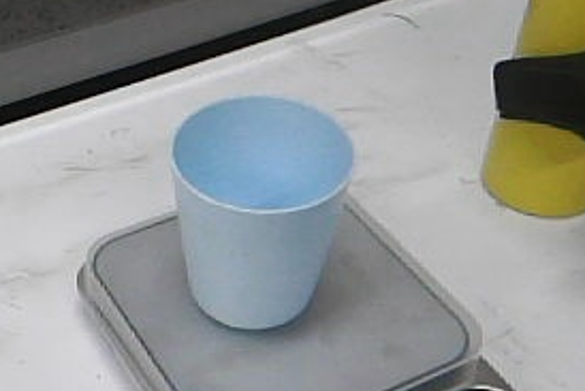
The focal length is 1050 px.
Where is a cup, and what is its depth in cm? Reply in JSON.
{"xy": [259, 163], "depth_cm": 46.1}
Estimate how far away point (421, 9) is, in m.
0.720
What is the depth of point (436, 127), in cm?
62.8
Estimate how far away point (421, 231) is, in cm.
56.4
